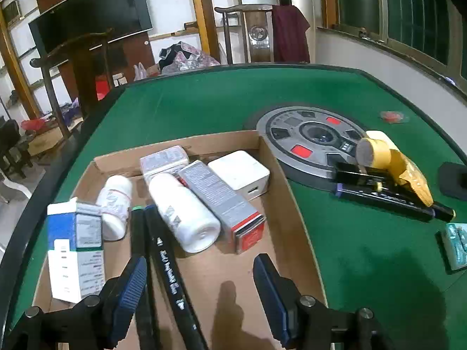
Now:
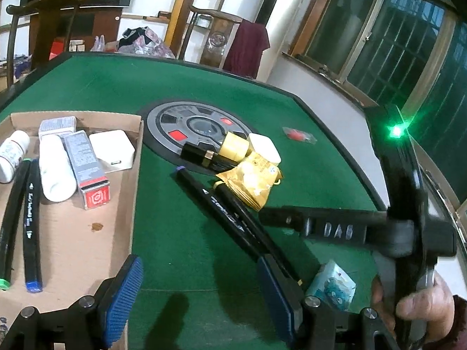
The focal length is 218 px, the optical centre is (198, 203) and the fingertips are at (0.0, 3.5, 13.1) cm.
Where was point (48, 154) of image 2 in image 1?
[166, 198]
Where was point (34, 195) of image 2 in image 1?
[167, 253]
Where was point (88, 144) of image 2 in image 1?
[214, 175]
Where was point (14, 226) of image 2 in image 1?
[151, 293]
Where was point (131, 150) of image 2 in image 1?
[265, 172]
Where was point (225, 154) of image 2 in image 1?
[377, 165]
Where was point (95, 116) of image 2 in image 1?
[201, 141]
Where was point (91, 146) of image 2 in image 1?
[218, 176]
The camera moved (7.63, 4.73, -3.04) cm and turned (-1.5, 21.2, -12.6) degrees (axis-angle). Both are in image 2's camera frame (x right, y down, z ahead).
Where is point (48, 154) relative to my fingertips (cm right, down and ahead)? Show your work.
Same point in image 1: (166, 198)
Lens distortion: too large to triangulate
Depth by eye: about 17.6 cm
Right of the camera: about -15.0 cm
Down from the camera: about -4.9 cm
Offset = (right, down, depth) - fingertips = (-15.0, -4.9, 17.6) - (0.0, 3.5, 13.1) = (-15.0, -8.4, 4.5) cm
Between the fingers? no
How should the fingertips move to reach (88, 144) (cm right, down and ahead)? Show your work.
Same point in image 1: (214, 175)
Lens distortion: too large to triangulate
Depth by eye: about 20.9 cm
Right of the camera: about -11.9 cm
Down from the camera: about -6.5 cm
Offset = (right, down, depth) - fingertips = (-11.9, -6.5, 20.9) - (0.0, 3.5, 13.1) = (-11.9, -10.0, 7.8) cm
Between the fingers? no
